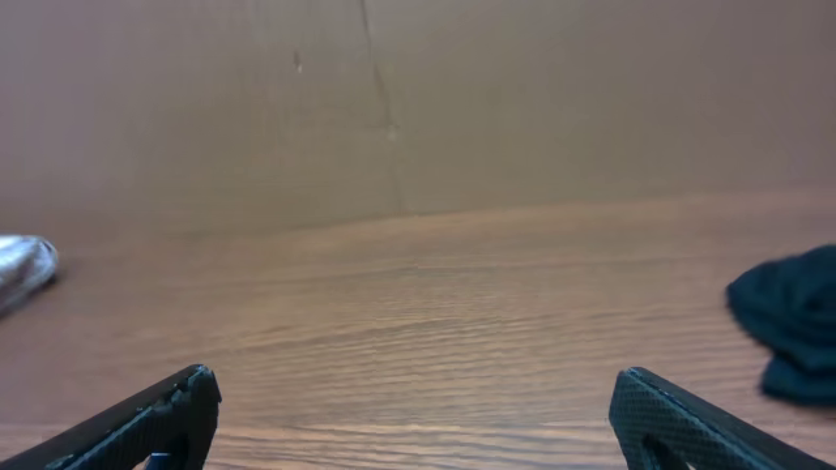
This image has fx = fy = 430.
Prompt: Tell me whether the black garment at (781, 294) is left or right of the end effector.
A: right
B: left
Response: A

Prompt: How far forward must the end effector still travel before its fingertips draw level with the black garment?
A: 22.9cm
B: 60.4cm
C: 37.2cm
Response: A

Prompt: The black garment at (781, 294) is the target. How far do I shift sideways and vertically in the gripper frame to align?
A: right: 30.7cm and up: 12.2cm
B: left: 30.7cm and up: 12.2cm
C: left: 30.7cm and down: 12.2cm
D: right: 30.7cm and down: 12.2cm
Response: D

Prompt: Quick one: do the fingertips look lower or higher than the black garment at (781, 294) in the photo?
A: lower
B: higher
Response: A

